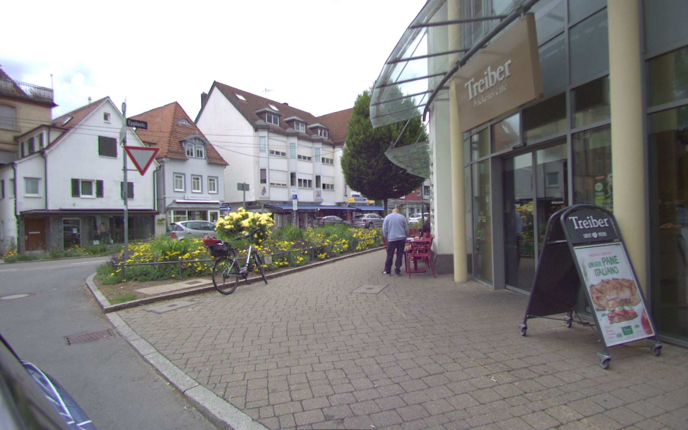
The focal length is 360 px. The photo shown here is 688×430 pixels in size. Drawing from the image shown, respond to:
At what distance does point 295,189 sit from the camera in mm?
37407

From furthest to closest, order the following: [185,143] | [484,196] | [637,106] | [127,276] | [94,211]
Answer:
1. [185,143]
2. [94,211]
3. [127,276]
4. [484,196]
5. [637,106]

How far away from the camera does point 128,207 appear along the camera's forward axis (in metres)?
25.4

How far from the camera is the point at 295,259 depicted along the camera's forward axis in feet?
34.0

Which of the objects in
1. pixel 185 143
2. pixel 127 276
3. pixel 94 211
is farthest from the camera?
pixel 185 143

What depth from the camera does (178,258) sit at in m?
9.04

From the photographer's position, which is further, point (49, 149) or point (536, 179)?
point (49, 149)

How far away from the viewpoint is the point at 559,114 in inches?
210

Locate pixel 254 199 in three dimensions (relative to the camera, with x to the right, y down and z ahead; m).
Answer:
(-7.99, -1.29, 34.05)

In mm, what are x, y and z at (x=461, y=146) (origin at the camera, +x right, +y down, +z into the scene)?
(2417, -1288, 7033)

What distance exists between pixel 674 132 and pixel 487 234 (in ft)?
12.0

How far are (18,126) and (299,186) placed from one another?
25773 mm

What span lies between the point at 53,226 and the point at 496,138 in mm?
25624

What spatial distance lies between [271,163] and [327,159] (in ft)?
30.5

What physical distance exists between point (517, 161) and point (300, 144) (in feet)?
112

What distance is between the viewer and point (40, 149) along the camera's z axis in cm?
2351

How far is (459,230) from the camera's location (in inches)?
277

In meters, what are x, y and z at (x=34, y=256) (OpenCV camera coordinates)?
(-16.20, 2.21, 19.03)

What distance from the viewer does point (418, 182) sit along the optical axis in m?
18.7

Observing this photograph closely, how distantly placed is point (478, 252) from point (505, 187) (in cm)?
222

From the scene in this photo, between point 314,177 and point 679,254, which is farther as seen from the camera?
point 314,177

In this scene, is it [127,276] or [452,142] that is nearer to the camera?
[452,142]

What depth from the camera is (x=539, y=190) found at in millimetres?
5350
